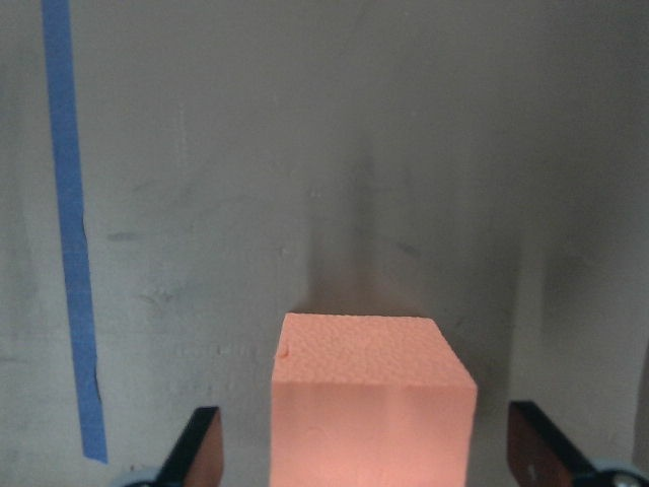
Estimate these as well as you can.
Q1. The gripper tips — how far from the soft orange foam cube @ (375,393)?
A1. 3.3 cm

